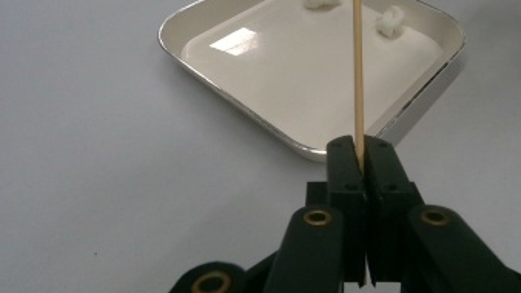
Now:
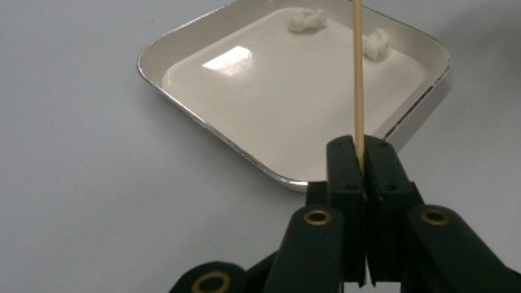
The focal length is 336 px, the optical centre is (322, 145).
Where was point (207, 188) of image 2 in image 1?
[230, 158]
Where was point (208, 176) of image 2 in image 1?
[231, 146]
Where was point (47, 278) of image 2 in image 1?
[84, 237]
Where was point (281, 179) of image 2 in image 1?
[302, 148]
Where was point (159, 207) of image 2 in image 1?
[185, 174]
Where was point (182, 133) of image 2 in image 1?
[204, 105]
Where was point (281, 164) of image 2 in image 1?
[300, 135]
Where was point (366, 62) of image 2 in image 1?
[380, 40]
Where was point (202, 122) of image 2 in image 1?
[225, 94]
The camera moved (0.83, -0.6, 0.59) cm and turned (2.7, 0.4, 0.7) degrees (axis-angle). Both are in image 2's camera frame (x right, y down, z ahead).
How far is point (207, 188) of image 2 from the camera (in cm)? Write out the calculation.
In image 1: (230, 158)
Lens distortion: small
With the camera's turn undone = (230, 158) rotated by (-2.7, -0.4, -0.7) degrees = (227, 175)
Shift in x = 227 - 207 = 20 px
Pixels from centre = 227 - 322 = -95 px
Depth = (focal length · move right - pixels from centre · move ahead) / shift = (336 · 0.83 - (-95) · 0.59) / 20 = (278.88 - (-56.05)) / 20 = 334.93 / 20 = 16.7 cm
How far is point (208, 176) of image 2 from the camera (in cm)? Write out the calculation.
In image 1: (231, 146)
Lens distortion: small
With the camera's turn undone = (231, 146) rotated by (-2.7, -0.4, -0.7) degrees = (228, 163)
Shift in x = 228 - 208 = 20 px
Pixels from centre = 228 - 322 = -94 px
Depth = (focal length · move right - pixels from centre · move ahead) / shift = (336 · 0.83 - (-94) · 0.59) / 20 = (278.88 - (-55.46)) / 20 = 334.34 / 20 = 16.7 cm
